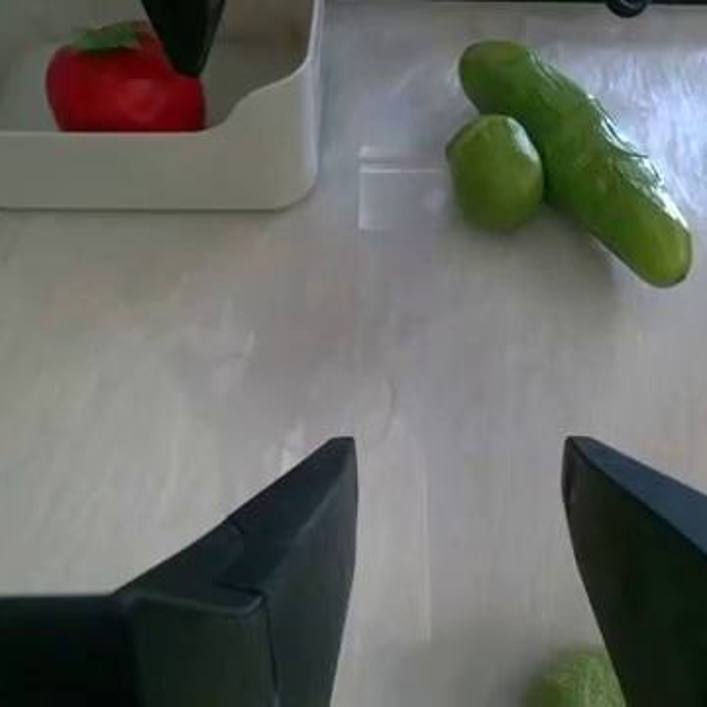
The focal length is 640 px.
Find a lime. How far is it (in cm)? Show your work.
Position in the image: (493, 160)
Edge pixels: (484, 115), (509, 229)
Apparent span = √((509 − 484)² + (229 − 115)²) = 117 px
Physical span ≈ 5.4 cm
Depth = focal length × physical span ÷ apparent span = 640 × 5.4 ÷ 117 = 29.5 cm
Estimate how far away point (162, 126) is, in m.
0.294
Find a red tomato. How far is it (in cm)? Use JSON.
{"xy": [118, 91], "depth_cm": 28.4}
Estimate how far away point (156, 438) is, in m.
0.271
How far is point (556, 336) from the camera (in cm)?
29.8
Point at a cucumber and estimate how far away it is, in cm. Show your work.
Position in the image: (603, 183)
Edge pixels: (546, 189), (615, 128)
Apparent span = √((615 − 546)² + (189 − 128)²) = 92 px
Physical span ≈ 4.1 cm
Depth = focal length × physical span ÷ apparent span = 640 × 4.1 ÷ 92 = 28.5 cm
